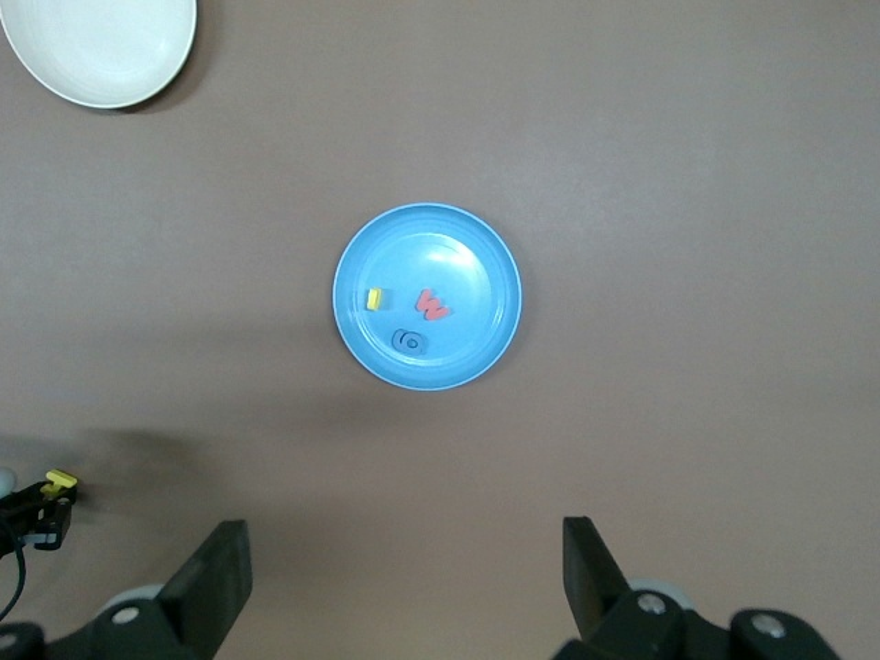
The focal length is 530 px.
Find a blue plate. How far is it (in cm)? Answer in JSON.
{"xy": [475, 261], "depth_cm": 56.7}
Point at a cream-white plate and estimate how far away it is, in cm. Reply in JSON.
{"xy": [96, 48], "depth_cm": 54.7}
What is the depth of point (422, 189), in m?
0.565
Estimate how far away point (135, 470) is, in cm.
62.0
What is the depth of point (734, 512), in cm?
60.7
